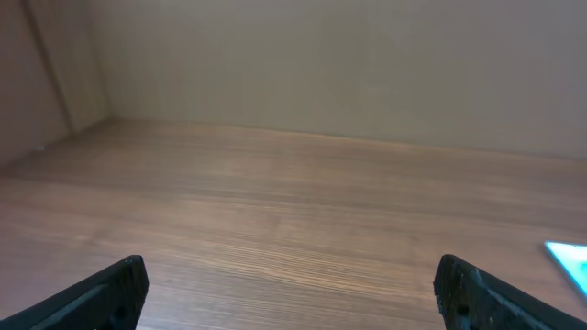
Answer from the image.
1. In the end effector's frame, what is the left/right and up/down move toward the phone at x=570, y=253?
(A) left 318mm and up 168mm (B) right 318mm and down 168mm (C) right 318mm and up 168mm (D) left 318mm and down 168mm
B
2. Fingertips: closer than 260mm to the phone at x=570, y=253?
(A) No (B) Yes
A
